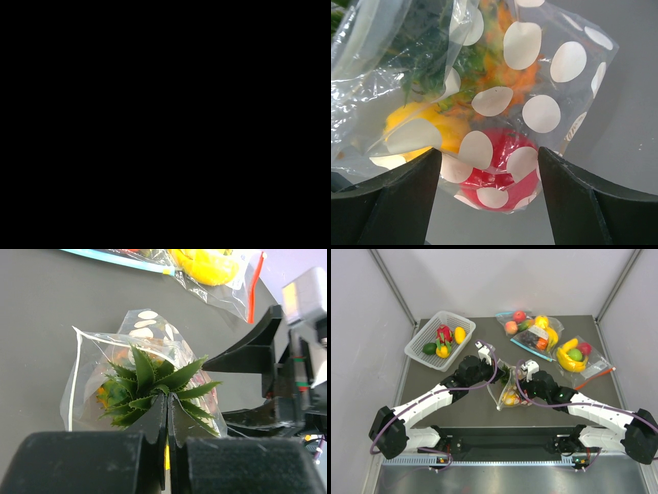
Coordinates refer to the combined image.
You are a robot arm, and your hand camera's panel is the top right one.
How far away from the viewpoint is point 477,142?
0.457 ft

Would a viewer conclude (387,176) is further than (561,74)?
No

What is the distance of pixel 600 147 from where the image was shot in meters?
0.233

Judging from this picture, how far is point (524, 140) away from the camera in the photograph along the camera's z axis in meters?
0.148

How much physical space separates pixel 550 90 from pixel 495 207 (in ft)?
0.329

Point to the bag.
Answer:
(535,46)

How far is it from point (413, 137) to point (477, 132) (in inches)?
1.63

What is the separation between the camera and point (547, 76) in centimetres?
14.5

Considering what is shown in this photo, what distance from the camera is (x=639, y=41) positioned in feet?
0.771

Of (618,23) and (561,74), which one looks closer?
(561,74)

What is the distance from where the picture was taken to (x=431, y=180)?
4.88 inches

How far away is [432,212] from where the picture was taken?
0.820ft

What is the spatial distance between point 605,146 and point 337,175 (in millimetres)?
348

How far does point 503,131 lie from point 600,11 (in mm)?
213

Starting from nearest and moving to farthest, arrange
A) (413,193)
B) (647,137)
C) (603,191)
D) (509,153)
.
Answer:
1. (603,191)
2. (413,193)
3. (509,153)
4. (647,137)

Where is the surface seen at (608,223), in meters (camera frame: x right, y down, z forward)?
(0.035, 0.031, 0.061)

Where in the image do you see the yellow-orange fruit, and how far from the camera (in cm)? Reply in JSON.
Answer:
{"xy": [453, 130], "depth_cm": 13.3}

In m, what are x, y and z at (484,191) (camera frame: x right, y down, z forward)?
(-0.008, 0.052, 0.154)

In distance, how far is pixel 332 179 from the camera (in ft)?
0.882
